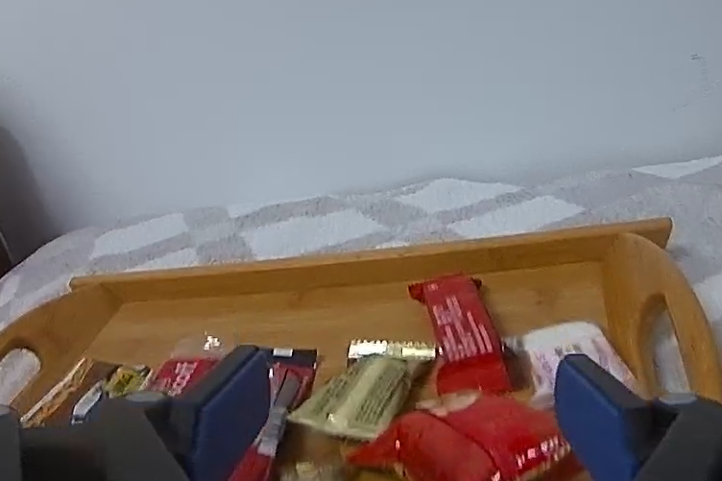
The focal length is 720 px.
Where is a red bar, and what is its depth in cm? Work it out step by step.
Location: (462, 331)
Edges: (435, 346), (497, 330)
Apparent size = √((497 - 435)² + (346 - 330)²) = 64 px
Physical size ≈ 2.8 cm
Distance from the camera = focal length · physical size / apparent size = 720 · 2.8 / 64 = 31.5 cm
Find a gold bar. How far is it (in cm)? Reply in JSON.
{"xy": [361, 394], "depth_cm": 28.9}
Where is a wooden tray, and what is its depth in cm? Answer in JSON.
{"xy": [697, 336], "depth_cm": 25.0}
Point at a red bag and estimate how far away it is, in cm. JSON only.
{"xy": [471, 451], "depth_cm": 21.3}
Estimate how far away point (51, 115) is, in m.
0.675
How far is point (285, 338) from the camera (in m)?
0.368
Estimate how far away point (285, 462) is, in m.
0.262
